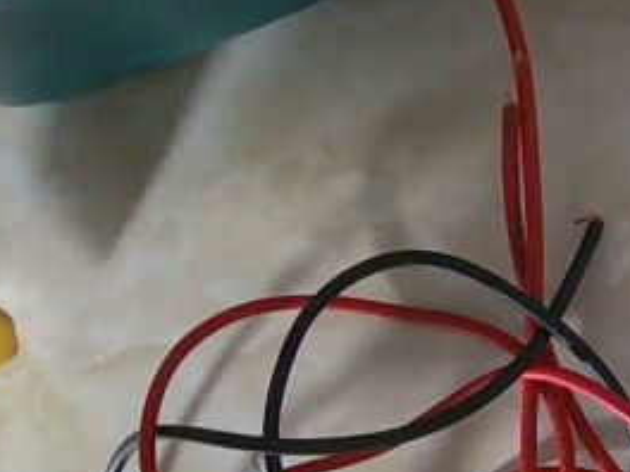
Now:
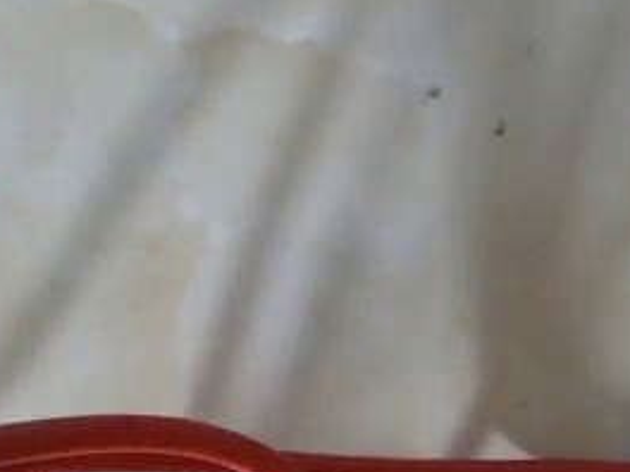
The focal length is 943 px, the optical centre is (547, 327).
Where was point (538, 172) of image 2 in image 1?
out of view
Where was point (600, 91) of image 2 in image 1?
out of view
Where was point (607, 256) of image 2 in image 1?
out of view
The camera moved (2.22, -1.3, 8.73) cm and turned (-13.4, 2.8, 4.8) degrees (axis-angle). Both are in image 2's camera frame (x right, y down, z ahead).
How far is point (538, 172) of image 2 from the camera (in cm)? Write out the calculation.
In image 1: out of view, so can't triangulate
Estimated depth ≈ 9.7 cm
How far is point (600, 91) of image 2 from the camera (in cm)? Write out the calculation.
In image 1: out of view, so can't triangulate
Estimated depth ≈ 9.4 cm
